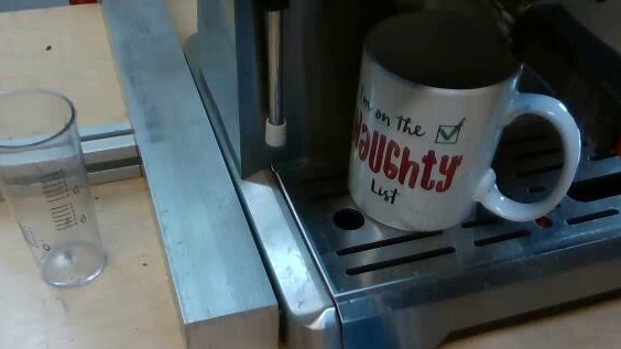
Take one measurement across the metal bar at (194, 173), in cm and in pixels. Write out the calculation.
Real span ≈ 5.0 cm
Edges: (148, 185), (225, 166)
Span in the image = sqrt((225 - 148)^2 + (185 - 166)^2) = 79 px
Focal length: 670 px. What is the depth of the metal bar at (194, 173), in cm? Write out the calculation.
Distance = focal length * real span / span in the image = 670 * 5.0 / 79 = 42.4 cm
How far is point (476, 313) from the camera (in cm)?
37.4
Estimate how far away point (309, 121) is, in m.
0.401
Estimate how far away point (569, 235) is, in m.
0.389
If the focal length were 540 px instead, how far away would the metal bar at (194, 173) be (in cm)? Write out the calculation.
Distance = focal length * real span / span in the image = 540 * 5.0 / 79 = 34.2 cm
